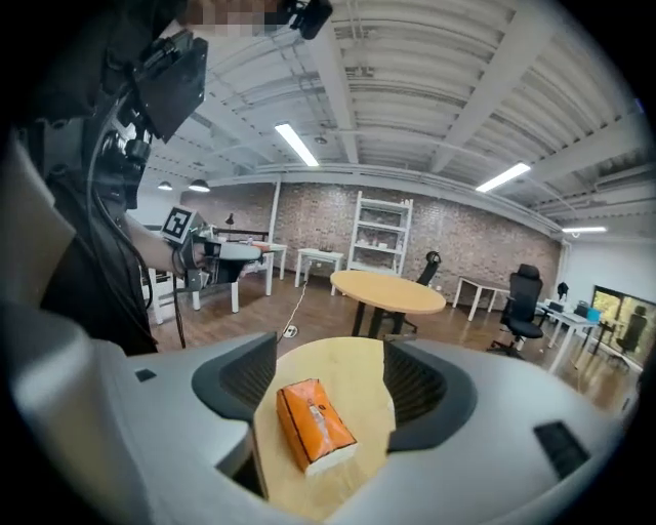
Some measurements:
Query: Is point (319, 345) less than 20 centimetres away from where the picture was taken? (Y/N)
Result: N
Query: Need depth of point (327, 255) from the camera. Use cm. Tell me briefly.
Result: The z-distance from the camera to point (327, 255) is 275.3 centimetres.
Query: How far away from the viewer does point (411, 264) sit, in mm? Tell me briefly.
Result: Measured from the camera, point (411, 264) is 3167 millimetres away.
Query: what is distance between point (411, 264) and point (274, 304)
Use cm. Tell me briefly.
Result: The straight-line distance between point (411, 264) and point (274, 304) is 286.4 centimetres.
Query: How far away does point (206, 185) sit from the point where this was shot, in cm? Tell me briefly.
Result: Point (206, 185) sits 299.4 centimetres from the camera.
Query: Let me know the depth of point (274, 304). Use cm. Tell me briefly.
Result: The z-distance from the camera to point (274, 304) is 214.7 centimetres.
